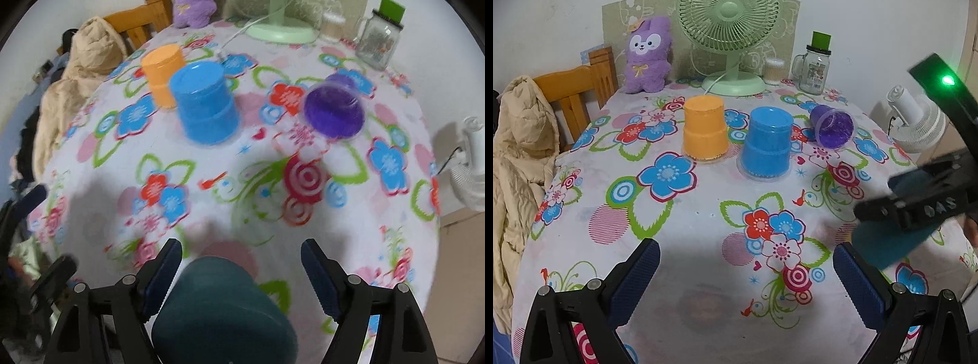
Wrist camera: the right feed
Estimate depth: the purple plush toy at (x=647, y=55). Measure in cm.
41.9 cm
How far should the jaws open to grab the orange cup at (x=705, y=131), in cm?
5.9 cm
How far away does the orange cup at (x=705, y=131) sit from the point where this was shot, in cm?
25.8 cm
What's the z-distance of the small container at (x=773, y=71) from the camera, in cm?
54.0 cm
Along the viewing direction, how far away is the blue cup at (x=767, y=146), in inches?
9.5 in
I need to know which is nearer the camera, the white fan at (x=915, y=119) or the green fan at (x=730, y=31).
the green fan
